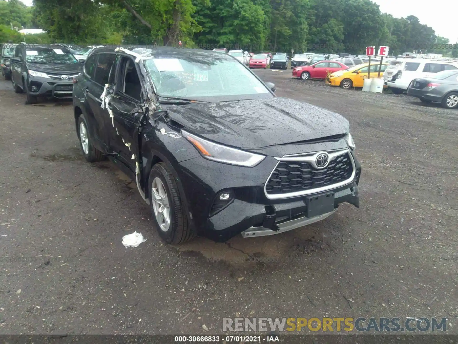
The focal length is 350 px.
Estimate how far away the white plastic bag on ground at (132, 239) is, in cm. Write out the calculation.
Edge pixels: (122, 244), (143, 236)
True span ≈ 23.2 cm
Span in pixels = √((143 − 122)² + (244 − 236)²) = 22 px
Depth = focal length × true span ÷ span in pixels = 350 × 23.2 ÷ 22 = 369.1 cm
